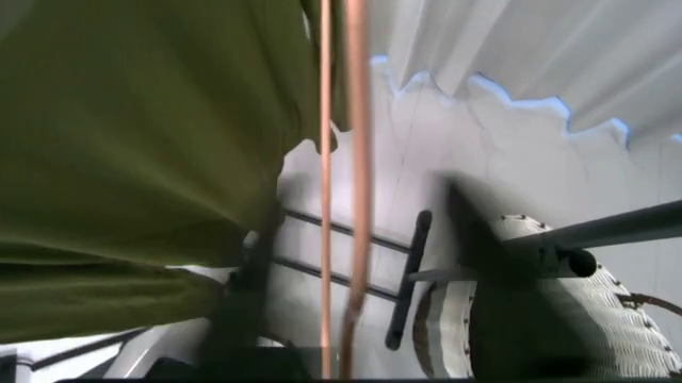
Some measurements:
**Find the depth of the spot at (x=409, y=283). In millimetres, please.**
987 mm

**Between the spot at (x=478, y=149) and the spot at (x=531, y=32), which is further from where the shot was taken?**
the spot at (x=478, y=149)

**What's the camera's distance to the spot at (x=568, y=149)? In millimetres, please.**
1109 mm

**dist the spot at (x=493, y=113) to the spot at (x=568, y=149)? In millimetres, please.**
268 mm

